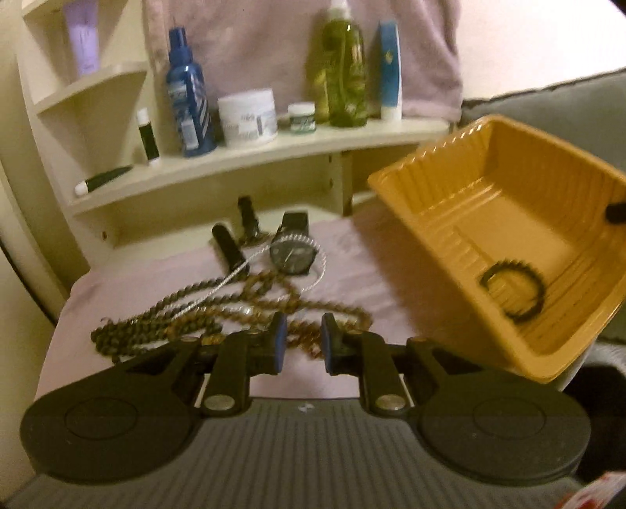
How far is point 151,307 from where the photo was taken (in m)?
0.239

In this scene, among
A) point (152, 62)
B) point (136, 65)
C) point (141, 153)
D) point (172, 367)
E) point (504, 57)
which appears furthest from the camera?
point (504, 57)

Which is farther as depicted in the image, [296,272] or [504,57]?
[504,57]

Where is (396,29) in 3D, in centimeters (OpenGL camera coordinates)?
(10.8, 26.3, -26.4)

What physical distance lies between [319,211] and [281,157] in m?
0.101

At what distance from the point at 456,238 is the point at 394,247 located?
0.235ft

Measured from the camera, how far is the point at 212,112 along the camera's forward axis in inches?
11.83

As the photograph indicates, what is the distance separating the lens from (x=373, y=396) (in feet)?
0.202

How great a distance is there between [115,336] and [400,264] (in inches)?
10.71

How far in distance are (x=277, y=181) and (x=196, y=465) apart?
0.384 metres

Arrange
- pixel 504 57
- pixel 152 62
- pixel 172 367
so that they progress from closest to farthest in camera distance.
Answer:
pixel 172 367 < pixel 152 62 < pixel 504 57

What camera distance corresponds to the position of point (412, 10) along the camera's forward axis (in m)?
0.266

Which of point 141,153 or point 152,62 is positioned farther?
point 141,153

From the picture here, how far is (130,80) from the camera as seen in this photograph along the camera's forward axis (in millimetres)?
265

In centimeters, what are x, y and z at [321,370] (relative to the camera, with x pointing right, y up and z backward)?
(1.0, -8.4, -18.8)

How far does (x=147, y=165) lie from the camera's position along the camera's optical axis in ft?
1.002

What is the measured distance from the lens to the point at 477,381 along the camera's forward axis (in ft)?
0.198

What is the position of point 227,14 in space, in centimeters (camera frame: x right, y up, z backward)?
(-8.9, 26.5, -24.2)

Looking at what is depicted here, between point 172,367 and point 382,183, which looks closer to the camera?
point 172,367

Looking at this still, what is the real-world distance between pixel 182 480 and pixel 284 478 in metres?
0.018

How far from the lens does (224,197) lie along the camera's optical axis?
0.392m

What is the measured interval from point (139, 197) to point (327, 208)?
0.264m

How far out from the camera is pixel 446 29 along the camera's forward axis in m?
0.291
